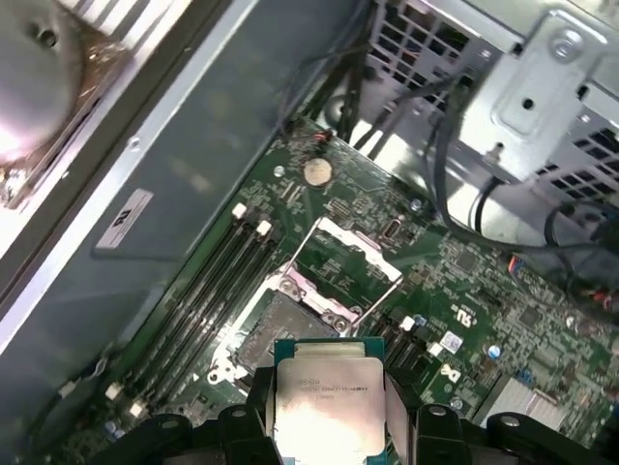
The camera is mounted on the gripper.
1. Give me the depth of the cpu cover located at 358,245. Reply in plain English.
The depth of the cpu cover located at 358,245 is 10.7 inches.
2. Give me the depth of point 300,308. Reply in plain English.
The depth of point 300,308 is 10.5 inches.
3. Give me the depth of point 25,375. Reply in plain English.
The depth of point 25,375 is 7.1 inches.
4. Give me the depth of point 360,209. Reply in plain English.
The depth of point 360,209 is 10.8 inches.
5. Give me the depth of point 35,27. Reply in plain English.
The depth of point 35,27 is 10.4 inches.
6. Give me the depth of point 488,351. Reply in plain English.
The depth of point 488,351 is 10.2 inches.
